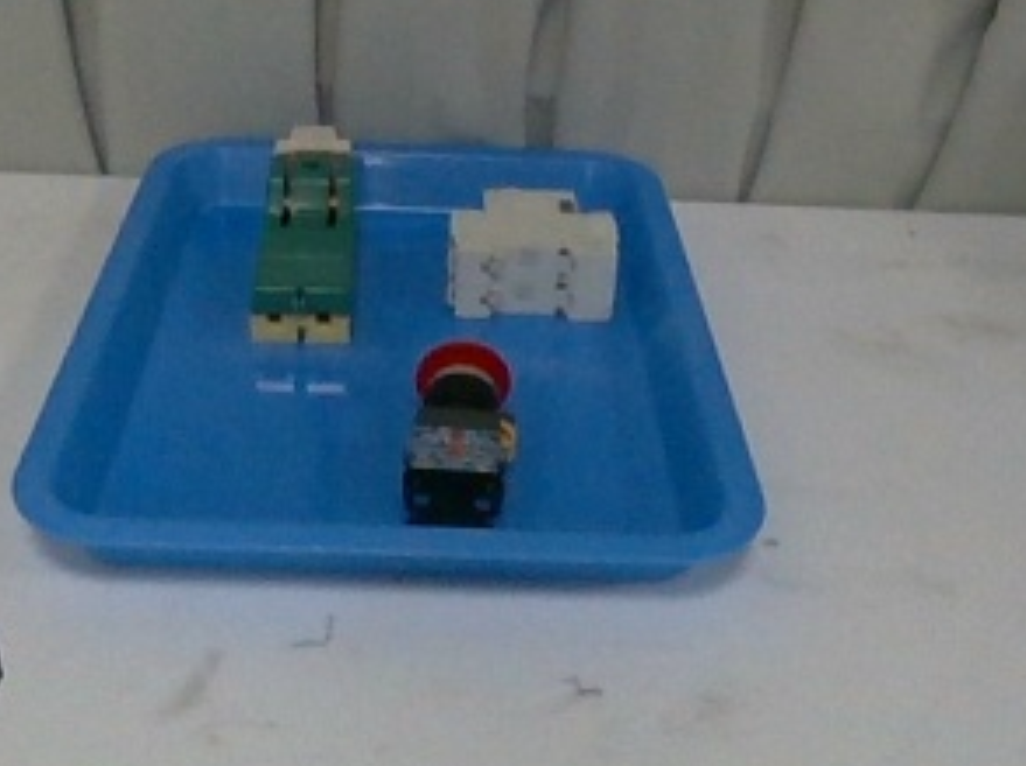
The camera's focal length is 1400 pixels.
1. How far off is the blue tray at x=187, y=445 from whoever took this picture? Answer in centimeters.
Roughly 55.1 cm.
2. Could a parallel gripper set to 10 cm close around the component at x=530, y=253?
Yes.
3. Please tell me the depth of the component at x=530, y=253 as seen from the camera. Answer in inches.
Roughly 24.7 in.
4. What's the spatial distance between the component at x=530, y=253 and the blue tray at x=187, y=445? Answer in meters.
Roughly 0.179 m.
